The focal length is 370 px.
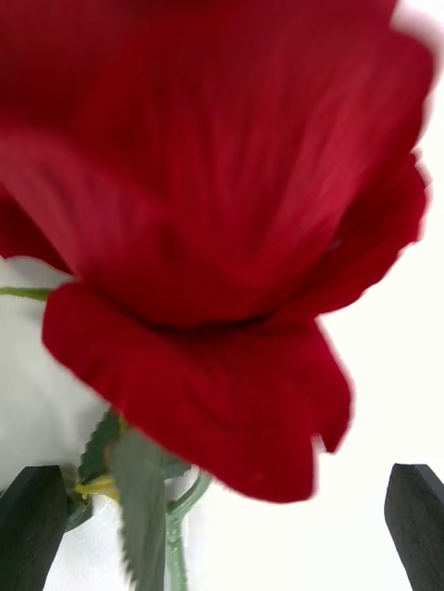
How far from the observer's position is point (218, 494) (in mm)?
122

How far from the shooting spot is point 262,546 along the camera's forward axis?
131mm

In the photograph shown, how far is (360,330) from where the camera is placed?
0.374 feet

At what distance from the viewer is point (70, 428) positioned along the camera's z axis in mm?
106

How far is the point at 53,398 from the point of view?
10.3cm

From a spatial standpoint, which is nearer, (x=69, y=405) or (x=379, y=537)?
(x=69, y=405)

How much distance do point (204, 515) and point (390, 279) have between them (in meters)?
0.099

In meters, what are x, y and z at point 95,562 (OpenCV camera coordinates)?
(-0.041, 0.089, 0.120)

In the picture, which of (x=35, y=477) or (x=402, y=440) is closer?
(x=35, y=477)

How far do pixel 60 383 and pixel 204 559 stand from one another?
84 millimetres

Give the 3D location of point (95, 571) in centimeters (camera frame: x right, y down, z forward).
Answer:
(-4.1, 9.3, 12.1)

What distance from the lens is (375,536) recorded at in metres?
0.139

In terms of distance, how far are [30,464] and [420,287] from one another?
131 millimetres

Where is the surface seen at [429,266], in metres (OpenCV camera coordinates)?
(0.066, -0.009, 0.112)

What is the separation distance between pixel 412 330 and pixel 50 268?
11.0 cm

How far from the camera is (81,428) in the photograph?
0.351 ft

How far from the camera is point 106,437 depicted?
107mm

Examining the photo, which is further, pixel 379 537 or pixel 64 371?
pixel 379 537

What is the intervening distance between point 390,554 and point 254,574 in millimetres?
56

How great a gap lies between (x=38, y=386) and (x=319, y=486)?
0.327ft

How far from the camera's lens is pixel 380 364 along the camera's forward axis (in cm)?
11.8
